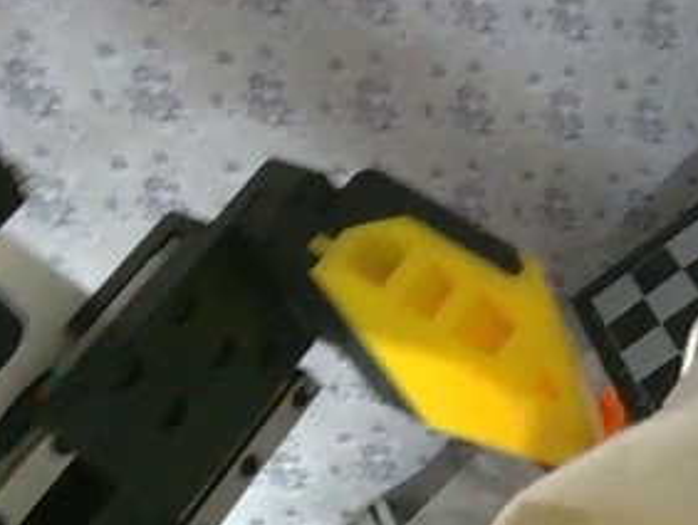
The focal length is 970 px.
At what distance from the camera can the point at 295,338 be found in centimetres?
21.2

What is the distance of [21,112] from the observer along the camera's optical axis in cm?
73.8

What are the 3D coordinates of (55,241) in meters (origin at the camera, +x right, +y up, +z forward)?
(-0.227, 0.016, 0.783)

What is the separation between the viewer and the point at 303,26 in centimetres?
76.1

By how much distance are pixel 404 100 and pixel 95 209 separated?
261mm

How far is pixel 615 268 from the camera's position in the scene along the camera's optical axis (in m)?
0.852

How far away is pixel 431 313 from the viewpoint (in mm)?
179

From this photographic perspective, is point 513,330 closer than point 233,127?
Yes

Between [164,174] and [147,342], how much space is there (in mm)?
609

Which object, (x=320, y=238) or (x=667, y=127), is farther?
(x=667, y=127)

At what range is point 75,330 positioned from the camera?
0.195 metres

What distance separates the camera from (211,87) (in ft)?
2.501

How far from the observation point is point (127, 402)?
0.609ft

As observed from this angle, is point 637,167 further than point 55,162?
Yes

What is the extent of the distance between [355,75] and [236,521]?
0.429 meters

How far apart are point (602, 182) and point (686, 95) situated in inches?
4.39

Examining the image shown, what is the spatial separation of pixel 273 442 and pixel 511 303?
80 millimetres

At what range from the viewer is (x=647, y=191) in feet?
2.941

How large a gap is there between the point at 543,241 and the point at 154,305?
73.5 centimetres

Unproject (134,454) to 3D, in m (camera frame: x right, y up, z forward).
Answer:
(-0.041, -0.037, 0.191)

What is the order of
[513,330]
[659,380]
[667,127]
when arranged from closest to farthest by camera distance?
[513,330]
[659,380]
[667,127]

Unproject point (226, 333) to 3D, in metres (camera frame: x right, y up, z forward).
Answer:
(-0.024, -0.014, 0.198)

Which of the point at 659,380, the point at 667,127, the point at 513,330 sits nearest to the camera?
the point at 513,330
